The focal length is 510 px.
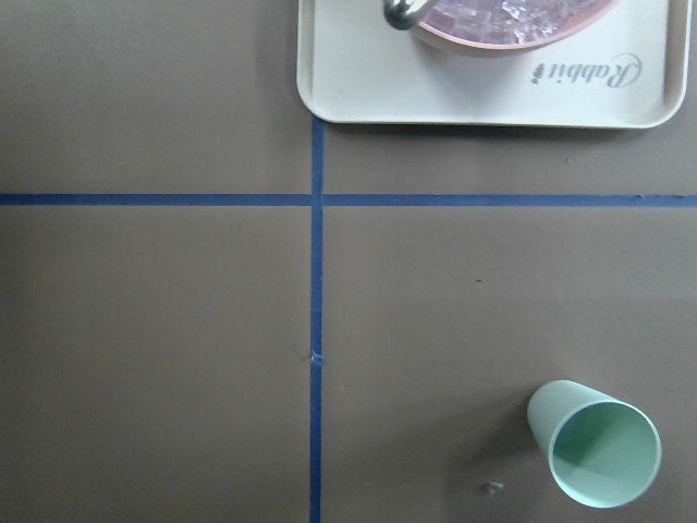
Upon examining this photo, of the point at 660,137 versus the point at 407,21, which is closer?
the point at 407,21

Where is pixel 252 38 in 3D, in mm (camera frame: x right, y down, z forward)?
(-79, -184, 414)

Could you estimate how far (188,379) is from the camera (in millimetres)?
433

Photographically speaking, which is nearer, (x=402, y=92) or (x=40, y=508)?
(x=402, y=92)

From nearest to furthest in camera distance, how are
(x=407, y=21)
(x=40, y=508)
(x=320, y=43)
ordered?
1. (x=407, y=21)
2. (x=320, y=43)
3. (x=40, y=508)

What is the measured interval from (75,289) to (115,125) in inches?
5.60

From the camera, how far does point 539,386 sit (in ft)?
1.399

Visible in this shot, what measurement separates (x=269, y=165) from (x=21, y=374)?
28.1 centimetres

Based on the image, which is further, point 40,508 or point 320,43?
point 40,508

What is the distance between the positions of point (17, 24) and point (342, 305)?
35.8cm

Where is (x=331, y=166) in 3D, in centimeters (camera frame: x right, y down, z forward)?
(-1.4, -8.1, 41.9)

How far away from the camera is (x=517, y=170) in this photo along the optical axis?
1.361ft

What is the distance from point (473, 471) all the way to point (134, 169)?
0.383m

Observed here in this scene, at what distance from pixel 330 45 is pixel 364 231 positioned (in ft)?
0.501

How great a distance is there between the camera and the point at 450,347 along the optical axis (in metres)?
0.425

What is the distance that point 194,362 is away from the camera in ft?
1.417

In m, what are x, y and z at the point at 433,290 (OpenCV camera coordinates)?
(0.071, 0.022, 0.423)

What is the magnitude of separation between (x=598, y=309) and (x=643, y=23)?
23.2cm

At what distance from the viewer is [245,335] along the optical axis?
1.408ft

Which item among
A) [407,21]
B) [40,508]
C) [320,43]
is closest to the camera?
[407,21]

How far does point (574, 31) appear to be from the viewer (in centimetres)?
32.5

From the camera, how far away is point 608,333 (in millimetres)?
421

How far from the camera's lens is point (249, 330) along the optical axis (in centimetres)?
42.9
